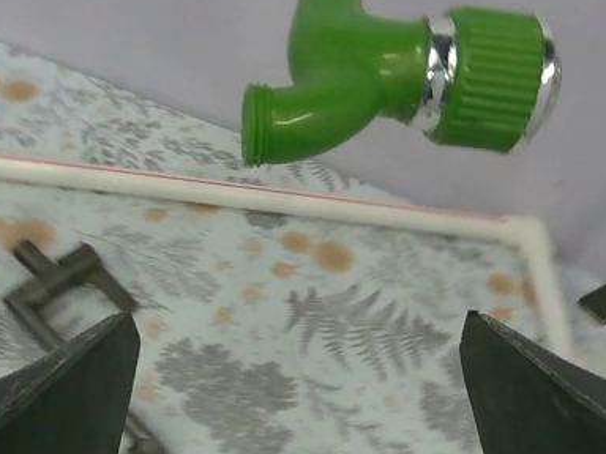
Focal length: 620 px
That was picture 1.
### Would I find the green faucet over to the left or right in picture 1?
right

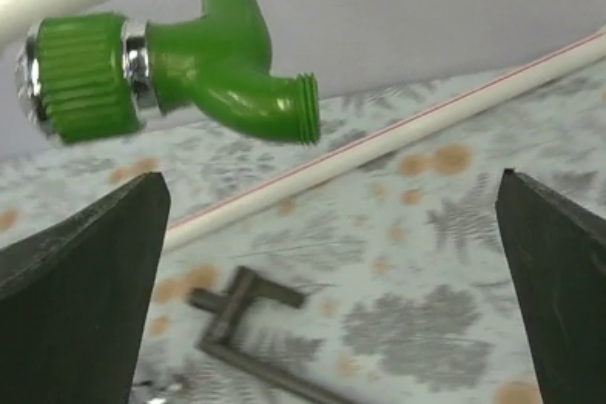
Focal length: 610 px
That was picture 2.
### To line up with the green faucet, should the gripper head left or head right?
left

